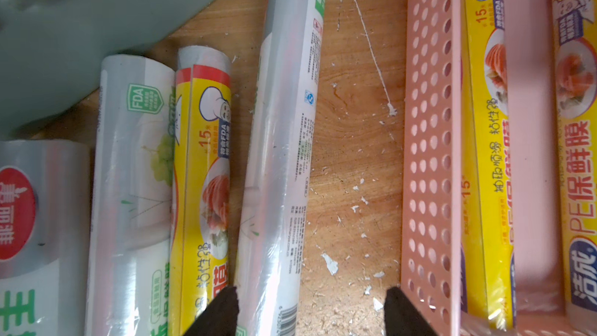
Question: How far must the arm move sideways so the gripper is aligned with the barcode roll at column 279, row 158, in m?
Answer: 0.019 m to the left

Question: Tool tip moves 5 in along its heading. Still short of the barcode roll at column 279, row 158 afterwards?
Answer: no

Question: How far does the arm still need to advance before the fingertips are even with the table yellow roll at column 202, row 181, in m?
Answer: 0.086 m

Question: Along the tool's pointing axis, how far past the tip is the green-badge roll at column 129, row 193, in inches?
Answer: 2.8 in

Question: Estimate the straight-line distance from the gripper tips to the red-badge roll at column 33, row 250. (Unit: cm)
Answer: 17.9 cm

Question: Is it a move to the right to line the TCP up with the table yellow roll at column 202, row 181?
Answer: no

